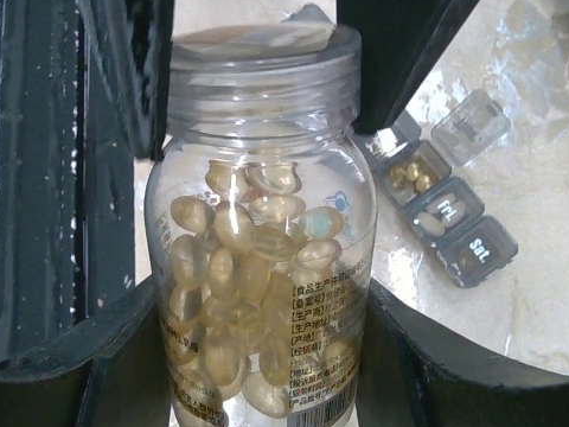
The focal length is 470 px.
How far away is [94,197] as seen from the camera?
317mm

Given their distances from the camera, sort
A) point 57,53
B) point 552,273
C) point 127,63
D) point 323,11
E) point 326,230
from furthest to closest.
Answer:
point 57,53 > point 323,11 > point 552,273 > point 326,230 > point 127,63

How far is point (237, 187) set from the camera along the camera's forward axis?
84 mm

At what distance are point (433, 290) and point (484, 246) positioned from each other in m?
0.041

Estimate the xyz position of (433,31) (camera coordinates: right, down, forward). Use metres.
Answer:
(0.026, -0.032, 0.083)

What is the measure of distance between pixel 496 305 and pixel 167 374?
0.222m

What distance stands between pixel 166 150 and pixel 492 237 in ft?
0.735

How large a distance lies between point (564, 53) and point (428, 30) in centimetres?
27.6

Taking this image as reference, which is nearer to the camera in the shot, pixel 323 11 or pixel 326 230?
pixel 326 230

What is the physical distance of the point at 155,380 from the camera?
0.111 m

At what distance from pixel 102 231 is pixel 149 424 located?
23.1 cm

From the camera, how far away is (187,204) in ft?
0.288

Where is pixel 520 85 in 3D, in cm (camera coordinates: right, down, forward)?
(15.0, -8.1, 30.1)

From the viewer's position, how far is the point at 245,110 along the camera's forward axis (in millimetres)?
76

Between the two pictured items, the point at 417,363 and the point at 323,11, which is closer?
the point at 417,363

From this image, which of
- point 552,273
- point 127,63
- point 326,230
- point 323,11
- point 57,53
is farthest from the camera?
point 57,53

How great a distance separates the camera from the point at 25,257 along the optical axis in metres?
0.306

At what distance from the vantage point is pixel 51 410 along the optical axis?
0.194 feet

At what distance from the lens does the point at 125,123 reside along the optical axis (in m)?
0.074

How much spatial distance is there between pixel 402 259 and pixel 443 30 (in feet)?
0.713

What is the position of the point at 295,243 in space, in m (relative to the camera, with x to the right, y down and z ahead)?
(0.002, 0.006, 0.087)

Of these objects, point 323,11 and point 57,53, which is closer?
point 323,11

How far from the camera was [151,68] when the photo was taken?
0.219 ft
